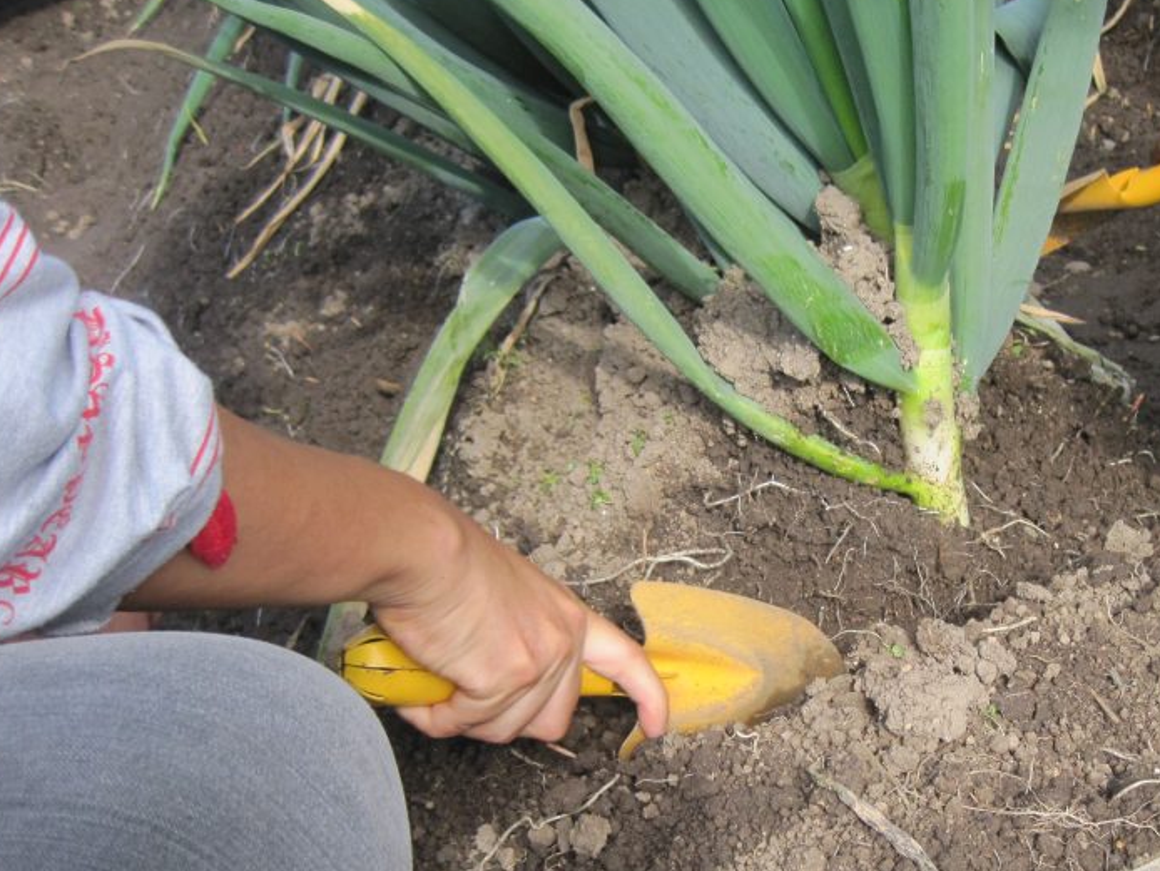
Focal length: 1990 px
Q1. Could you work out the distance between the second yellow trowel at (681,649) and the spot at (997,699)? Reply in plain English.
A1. The distance of the second yellow trowel at (681,649) from the spot at (997,699) is about 15.5 centimeters.

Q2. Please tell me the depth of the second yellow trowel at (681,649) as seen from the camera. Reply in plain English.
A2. From the viewpoint of this photo, the second yellow trowel at (681,649) is 95.8 centimeters away.

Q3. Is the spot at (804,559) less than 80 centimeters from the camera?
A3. no

